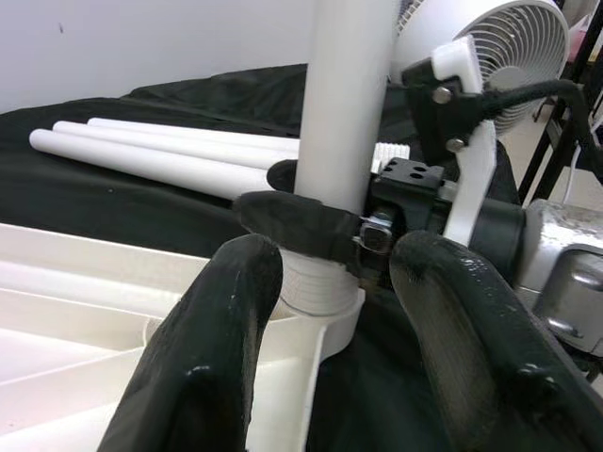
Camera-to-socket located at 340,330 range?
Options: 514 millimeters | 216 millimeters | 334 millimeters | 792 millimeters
216 millimeters
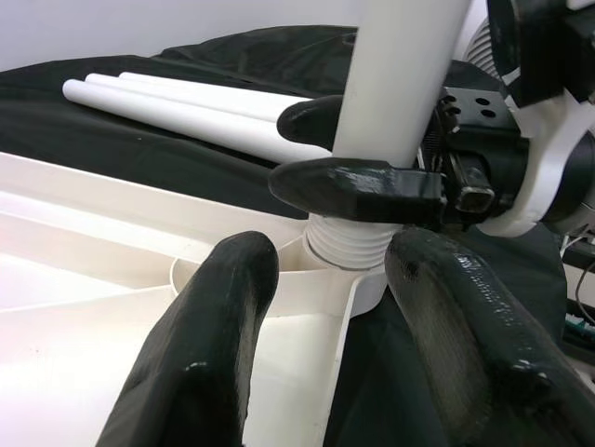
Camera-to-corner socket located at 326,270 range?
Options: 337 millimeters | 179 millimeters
179 millimeters
